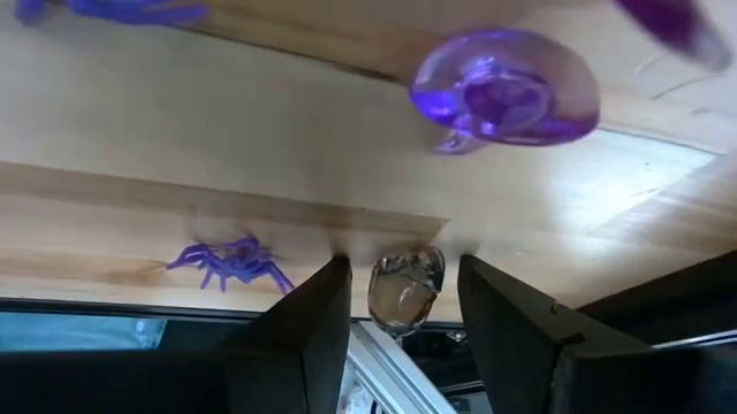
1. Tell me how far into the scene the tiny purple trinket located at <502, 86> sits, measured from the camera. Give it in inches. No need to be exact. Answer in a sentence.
The z-distance from the camera to the tiny purple trinket located at <502, 86> is 2 in.
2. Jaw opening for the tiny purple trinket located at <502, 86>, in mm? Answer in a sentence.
The tiny purple trinket located at <502, 86> is roughly 25 mm across.
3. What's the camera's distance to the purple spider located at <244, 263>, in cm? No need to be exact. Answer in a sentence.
Looking through the camera, the purple spider located at <244, 263> is about 10 cm away.
